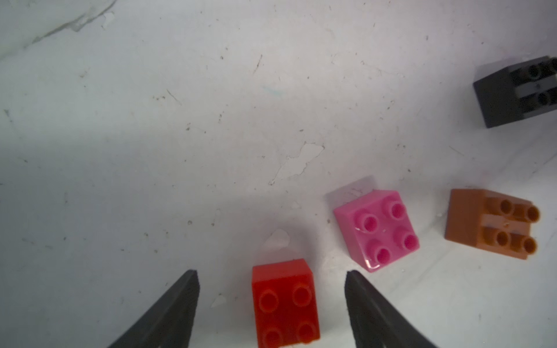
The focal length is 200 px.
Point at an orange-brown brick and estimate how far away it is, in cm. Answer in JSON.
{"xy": [490, 218], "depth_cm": 10.7}
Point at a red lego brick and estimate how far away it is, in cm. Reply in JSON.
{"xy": [285, 305], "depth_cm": 9.6}
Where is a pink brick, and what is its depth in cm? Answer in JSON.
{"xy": [374, 221], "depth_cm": 10.0}
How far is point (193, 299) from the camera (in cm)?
9.0
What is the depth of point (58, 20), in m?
0.116
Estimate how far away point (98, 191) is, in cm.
11.2
